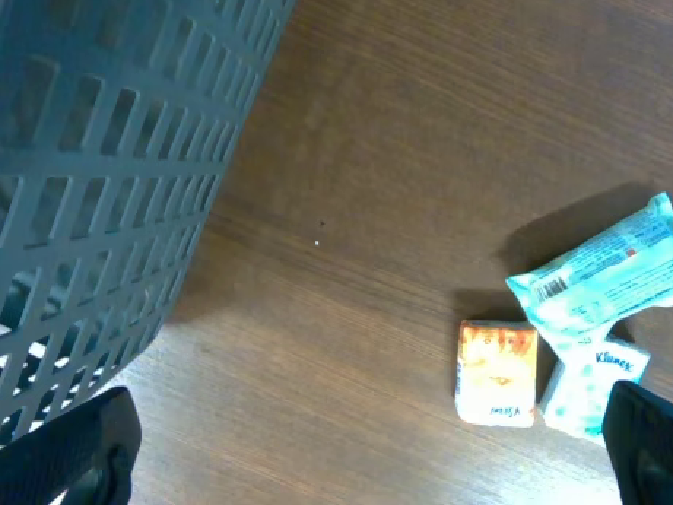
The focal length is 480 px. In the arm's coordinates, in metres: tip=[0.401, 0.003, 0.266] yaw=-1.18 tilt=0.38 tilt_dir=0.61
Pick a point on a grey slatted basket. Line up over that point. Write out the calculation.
Grey slatted basket: at (86, 79)
Where the gripper would land: (404, 258)
Offset right in the image ≈ -0.102 m
Offset up in the image ≈ 0.082 m
Image right, in the arm's axes = (cos(yaw), sin(yaw)) = (cos(-1.18), sin(-1.18)) = (0.381, -0.925)
Image up, in the arm's axes = (-sin(yaw), cos(yaw)) = (0.925, 0.381)
Move = offset right * image right + offset up * image up = -0.102 * (0.381, -0.925) + 0.082 * (0.925, 0.381) = (0.037, 0.126) m
Target = tip + move = (0.401, 0.003) + (0.037, 0.126) = (0.438, 0.129) m
Distance to move = sqrt(0.037^2 + 0.126^2) = 0.131 m
Already lined up (within 0.02 m)? 0.131 >= 0.02, so no
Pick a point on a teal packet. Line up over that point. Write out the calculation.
Teal packet: at (634, 270)
Where the gripper would land: (404, 258)
Offset right in the image ≈ 0.155 m
Offset up in the image ≈ 0.000 m
Image right, in the arm's axes = (cos(yaw), sin(yaw)) = (cos(-1.18), sin(-1.18)) = (0.381, -0.925)
Image up, in the arm's axes = (-sin(yaw), cos(yaw)) = (0.925, 0.381)
Move = offset right * image right + offset up * image up = 0.155 * (0.381, -0.925) + 0.000 * (0.925, 0.381) = (0.059, -0.143) m
Target = tip + move = (0.401, 0.003) + (0.059, -0.143) = (0.460, -0.140) m
Distance to move = sqrt(0.059^2 + (-0.143)^2) = 0.155 m
Already lined up (within 0.02 m)? 0.155 >= 0.02, so no
